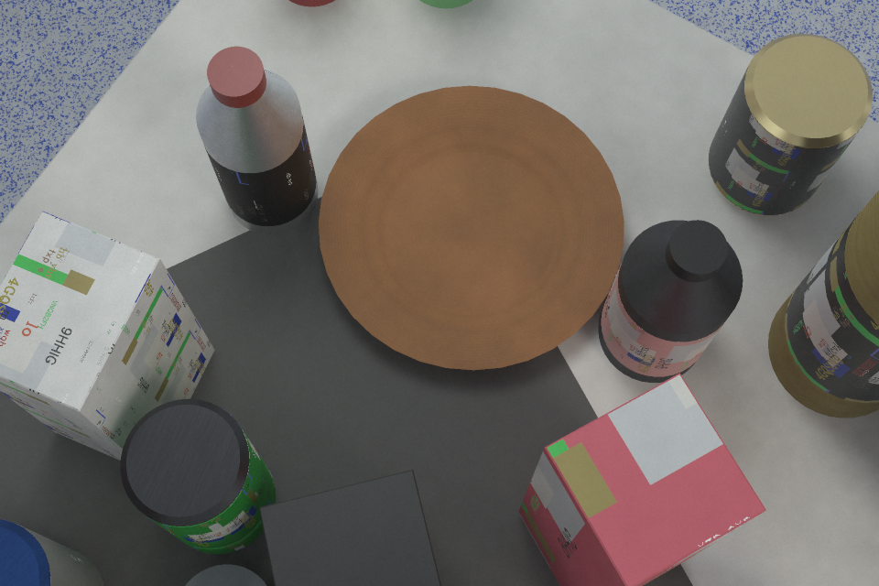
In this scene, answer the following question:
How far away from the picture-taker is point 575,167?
2.660 ft

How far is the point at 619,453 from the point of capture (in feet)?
1.87

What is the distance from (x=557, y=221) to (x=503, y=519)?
0.638ft

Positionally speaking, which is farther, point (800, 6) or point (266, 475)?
point (800, 6)

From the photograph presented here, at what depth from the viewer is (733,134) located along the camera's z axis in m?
0.76

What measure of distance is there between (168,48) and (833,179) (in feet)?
1.49

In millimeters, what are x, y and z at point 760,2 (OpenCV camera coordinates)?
(489, -443, 1909)

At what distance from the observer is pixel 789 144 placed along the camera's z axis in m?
0.71

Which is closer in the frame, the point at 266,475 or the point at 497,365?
the point at 266,475

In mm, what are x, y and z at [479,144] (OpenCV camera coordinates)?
(26, -98, 823)

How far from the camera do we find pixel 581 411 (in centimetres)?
77.2

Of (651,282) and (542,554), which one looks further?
(542,554)

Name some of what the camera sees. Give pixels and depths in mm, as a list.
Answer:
- bottle [256,143]: 694 mm
- plate [471,227]: 807 mm

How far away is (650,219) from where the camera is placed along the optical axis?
814 millimetres

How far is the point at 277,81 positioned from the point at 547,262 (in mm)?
211

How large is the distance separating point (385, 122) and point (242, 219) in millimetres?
112

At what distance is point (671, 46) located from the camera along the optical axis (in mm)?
854

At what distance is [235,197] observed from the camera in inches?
29.93
